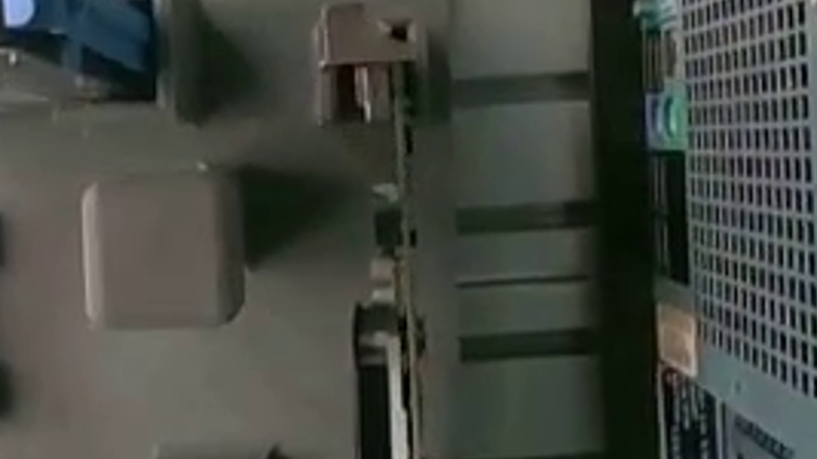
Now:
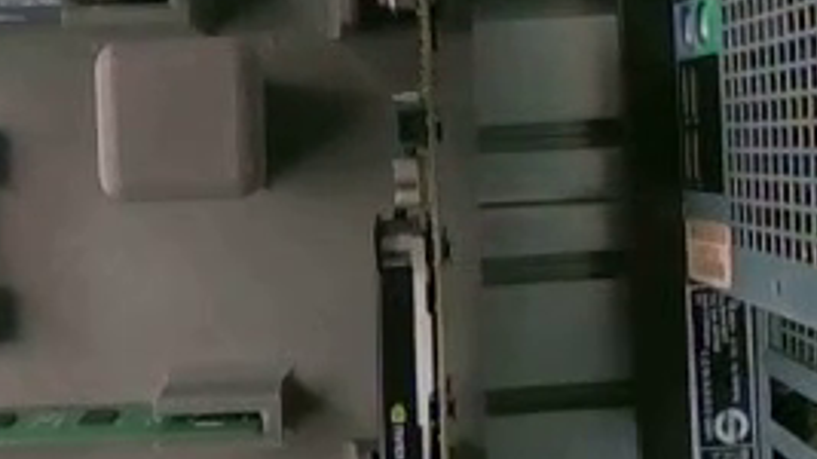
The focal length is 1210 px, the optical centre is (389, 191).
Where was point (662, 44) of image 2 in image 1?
[634, 131]
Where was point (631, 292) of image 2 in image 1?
[604, 371]
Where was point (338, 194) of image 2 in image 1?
[321, 277]
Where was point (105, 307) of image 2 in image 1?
[97, 384]
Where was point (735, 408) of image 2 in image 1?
out of view
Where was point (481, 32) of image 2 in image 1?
[460, 118]
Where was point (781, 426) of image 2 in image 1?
out of view
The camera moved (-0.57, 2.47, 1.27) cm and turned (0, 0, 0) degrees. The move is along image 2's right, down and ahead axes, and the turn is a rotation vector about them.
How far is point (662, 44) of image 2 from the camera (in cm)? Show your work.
Match in image 1: (634, 131)
Lens distortion: small
Corrected for the turn = (634, 131) rotated by (0, 0, 0) degrees = (634, 131)
Shift in y = 131 - 44 = 87 px
Pixels from centre = 131 - 191 = -60 px
Depth = (focal length * move down - pixels from centre * move ahead) / shift = (1210 * 2.47 - (-60) * 1.27) / 87 = (2988.7 - (-76.2)) / 87 = 3064.9 / 87 = 35.2 cm
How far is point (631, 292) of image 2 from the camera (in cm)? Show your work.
Match in image 1: (604, 371)
Lens distortion: small
Corrected for the turn = (604, 371) rotated by (0, 0, 0) degrees = (604, 371)
Shift in y = 371 - 292 = 79 px
Pixels from centre = 371 - 191 = 180 px
Depth = (focal length * move down - pixels from centre * move ahead) / shift = (1210 * 2.47 - 180 * 1.27) / 79 = (2988.7 - 228.6) / 79 = 2760.1 / 79 = 34.9 cm
